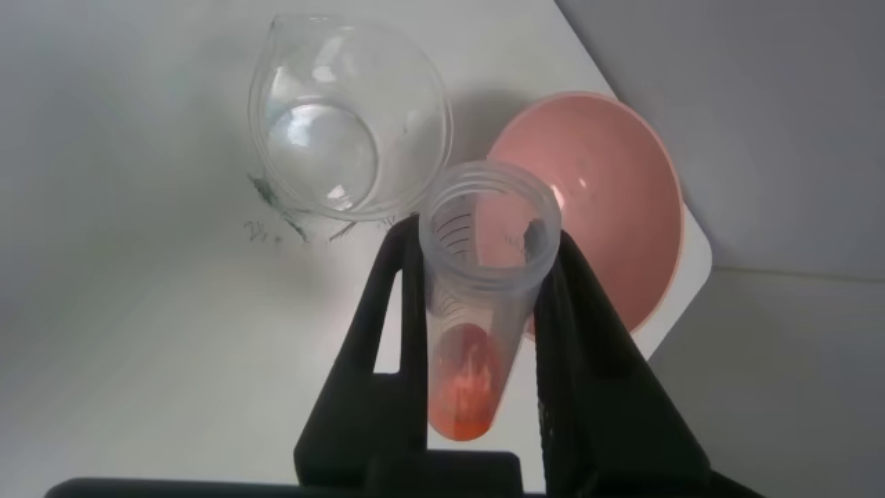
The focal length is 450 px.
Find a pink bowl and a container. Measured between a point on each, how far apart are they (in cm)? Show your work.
Pink bowl: at (578, 139), depth: about 29.3 cm
Container: at (349, 104), depth: about 27.5 cm
Offset across the image: about 14.7 cm
Depth offset = 29.3 - 27.5 = 1.8 cm
Straight-line distance = sqrt(offset across the image^2 + depth offset^2) = sqrt(14.7^2 + 1.8^2) = 14.8 cm
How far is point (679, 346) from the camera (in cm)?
52.6
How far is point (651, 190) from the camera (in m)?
0.294
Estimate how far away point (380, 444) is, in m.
0.068
